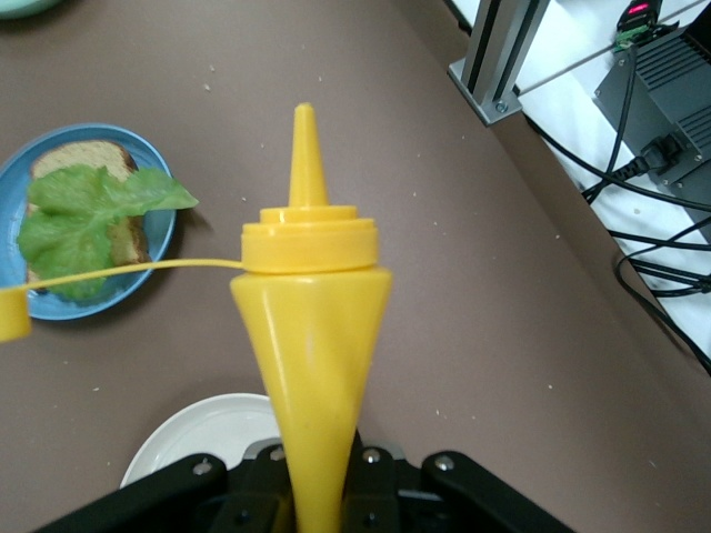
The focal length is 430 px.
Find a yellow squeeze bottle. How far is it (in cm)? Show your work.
Location: (312, 293)
Endpoints: (237, 304), (377, 333)
Size in pixels = √((377 - 237)² + (333 - 304)²) = 143 px
Real size ≈ 3.9 cm
Distance from the camera = focal length · real size / size in pixels = 430 · 3.9 / 143 = 11.7 cm
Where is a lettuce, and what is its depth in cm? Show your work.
Location: (62, 239)
Endpoints: (20, 229), (192, 197)
Size in pixels = √((192 - 20)² + (229 - 197)²) = 175 px
Real size ≈ 17.0 cm
Distance from the camera = focal length · real size / size in pixels = 430 · 17.0 / 175 = 41.8 cm
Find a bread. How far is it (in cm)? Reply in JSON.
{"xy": [129, 244], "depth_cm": 40.7}
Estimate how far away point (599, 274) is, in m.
0.386
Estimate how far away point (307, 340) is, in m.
0.108
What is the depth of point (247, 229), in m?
0.116
